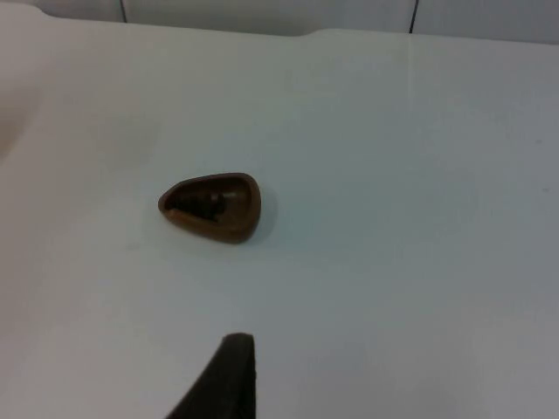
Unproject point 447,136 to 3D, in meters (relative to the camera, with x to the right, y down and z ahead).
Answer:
(0.187, -0.097, 0.590)

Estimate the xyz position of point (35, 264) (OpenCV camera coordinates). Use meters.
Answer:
(-0.213, 0.035, 0.470)

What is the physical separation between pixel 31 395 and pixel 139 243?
0.152 m

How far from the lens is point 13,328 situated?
1.407ft

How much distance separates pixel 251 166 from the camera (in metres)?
0.556

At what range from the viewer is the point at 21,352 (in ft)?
1.365

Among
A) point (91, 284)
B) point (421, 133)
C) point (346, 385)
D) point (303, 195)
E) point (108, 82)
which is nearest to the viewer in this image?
point (346, 385)

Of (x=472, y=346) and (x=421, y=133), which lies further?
(x=421, y=133)

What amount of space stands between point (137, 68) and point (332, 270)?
378 mm

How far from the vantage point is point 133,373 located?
40.6 centimetres

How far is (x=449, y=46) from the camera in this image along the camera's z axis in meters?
0.709

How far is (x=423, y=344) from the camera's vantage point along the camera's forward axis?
0.425m

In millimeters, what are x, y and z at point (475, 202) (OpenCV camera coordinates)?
(194, -22, 526)

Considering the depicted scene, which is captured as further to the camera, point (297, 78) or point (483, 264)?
point (297, 78)

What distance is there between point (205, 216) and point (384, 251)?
16.9 centimetres

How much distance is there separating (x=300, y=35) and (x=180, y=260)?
41.7cm

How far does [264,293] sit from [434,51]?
43.5 centimetres

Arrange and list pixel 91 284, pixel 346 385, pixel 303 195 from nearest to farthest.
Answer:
pixel 346 385 → pixel 91 284 → pixel 303 195

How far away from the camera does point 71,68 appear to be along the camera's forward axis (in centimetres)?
66.2

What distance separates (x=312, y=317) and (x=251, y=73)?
0.352 metres

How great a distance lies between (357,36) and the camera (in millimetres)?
723

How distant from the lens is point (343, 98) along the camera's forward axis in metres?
0.633

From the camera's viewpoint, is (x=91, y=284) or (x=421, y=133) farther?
(x=421, y=133)
